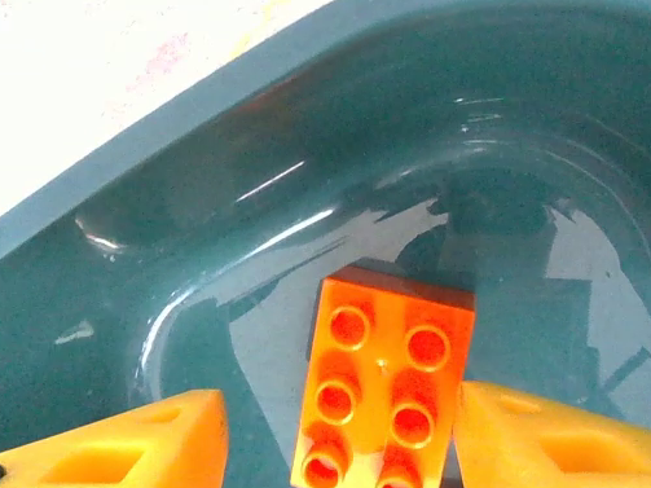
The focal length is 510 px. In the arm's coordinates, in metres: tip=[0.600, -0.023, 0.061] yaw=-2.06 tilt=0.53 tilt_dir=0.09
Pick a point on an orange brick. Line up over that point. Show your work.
Orange brick: at (391, 341)
Going straight down, the gripper lands at: (356, 388)
Error right in the image: about 0.008 m
Error up in the image: about 0.011 m
Image right, in the arm's axes = (cos(yaw), sin(yaw)) = (cos(-2.06), sin(-2.06)) = (-0.470, -0.883)
Image up, in the arm's axes = (-sin(yaw), cos(yaw)) = (0.883, -0.470)
Move = error right * image right + error up * image up = 0.008 * (-0.470, -0.883) + 0.011 * (0.883, -0.470) = (0.006, -0.012) m
New position = tip + move = (0.600, -0.023) + (0.006, -0.012) = (0.606, -0.035) m
Length of the move = sqrt(0.006^2 + (-0.012)^2) = 0.013 m
Lined up before the move (within 0.02 m)? 0.013 < 0.02, so yes
